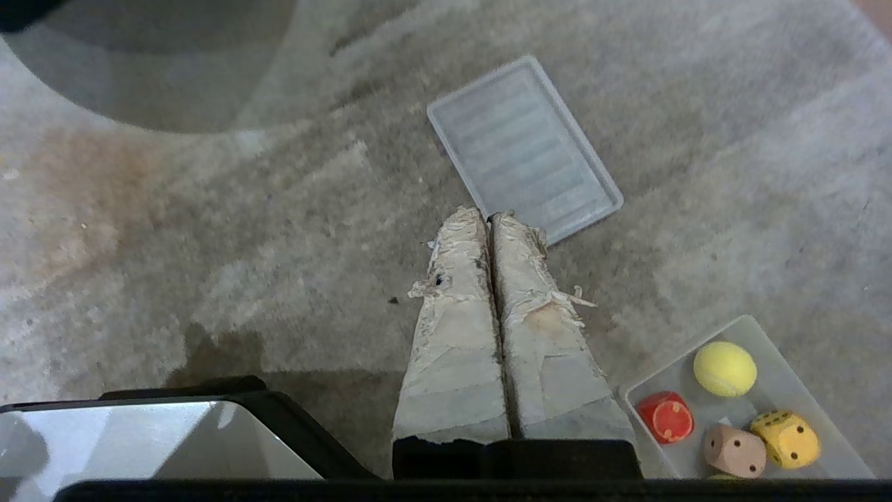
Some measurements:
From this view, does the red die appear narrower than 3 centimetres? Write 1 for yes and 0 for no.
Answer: 0
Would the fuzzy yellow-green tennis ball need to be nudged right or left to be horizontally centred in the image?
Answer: left
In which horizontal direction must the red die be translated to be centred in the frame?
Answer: left
